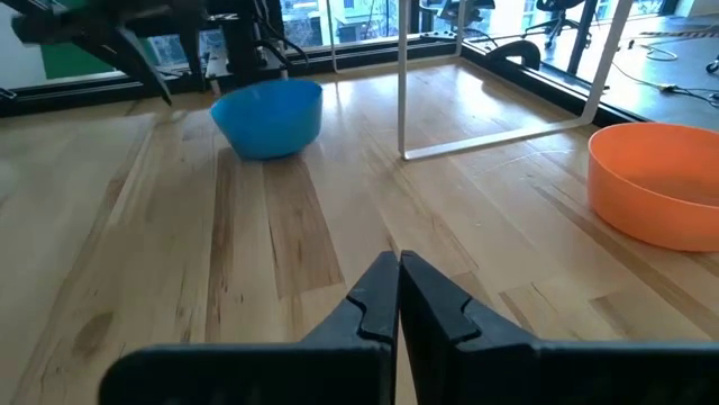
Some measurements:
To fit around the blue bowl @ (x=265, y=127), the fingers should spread 10 centimeters.
